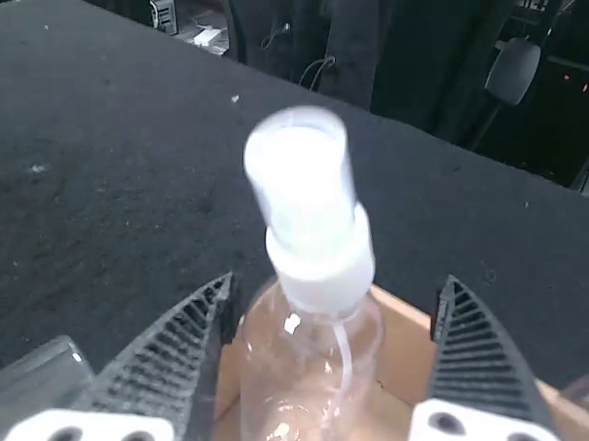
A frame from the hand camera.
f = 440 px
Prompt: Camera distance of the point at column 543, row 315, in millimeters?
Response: About 231 millimeters.

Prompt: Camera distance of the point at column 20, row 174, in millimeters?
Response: About 277 millimeters.

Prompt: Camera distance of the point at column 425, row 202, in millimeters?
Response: About 282 millimeters.

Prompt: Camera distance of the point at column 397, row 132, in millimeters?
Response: About 331 millimeters.

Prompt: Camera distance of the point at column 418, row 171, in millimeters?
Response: About 303 millimeters.

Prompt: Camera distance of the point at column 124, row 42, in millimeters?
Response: About 408 millimeters.

